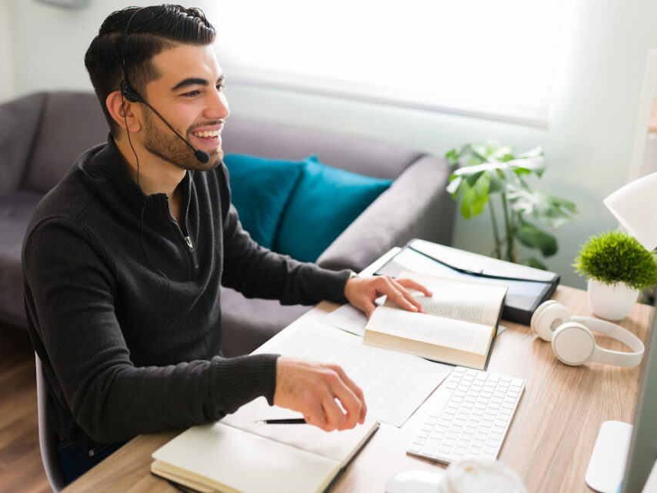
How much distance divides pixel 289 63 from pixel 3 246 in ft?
4.19

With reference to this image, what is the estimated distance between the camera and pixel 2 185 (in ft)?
9.93

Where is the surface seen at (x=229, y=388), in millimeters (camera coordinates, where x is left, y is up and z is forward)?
(137, -197, 979)

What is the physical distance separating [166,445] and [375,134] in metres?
1.97

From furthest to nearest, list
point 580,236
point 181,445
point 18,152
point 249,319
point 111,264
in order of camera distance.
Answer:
point 18,152, point 580,236, point 249,319, point 111,264, point 181,445

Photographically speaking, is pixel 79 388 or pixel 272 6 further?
pixel 272 6

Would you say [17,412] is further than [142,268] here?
Yes

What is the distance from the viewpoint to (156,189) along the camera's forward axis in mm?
1331

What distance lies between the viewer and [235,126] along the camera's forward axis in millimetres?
2816

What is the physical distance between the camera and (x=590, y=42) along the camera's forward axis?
7.50ft

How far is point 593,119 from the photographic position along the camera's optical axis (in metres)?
2.35

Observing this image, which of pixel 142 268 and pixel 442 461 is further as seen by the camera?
pixel 142 268

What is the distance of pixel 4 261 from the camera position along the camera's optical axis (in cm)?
238

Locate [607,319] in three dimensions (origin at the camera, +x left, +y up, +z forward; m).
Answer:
(-0.57, -0.15, 1.44)

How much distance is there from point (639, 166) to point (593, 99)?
68cm

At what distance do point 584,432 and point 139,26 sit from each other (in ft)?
3.26

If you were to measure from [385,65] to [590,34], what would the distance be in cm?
74

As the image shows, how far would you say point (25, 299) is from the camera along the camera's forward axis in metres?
1.18

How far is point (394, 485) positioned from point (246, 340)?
124 cm

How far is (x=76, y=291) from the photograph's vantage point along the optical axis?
1070mm

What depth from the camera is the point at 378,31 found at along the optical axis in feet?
8.60

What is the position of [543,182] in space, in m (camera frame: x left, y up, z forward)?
(-0.76, 0.23, 2.49)

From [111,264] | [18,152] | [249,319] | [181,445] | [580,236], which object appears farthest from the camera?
[18,152]
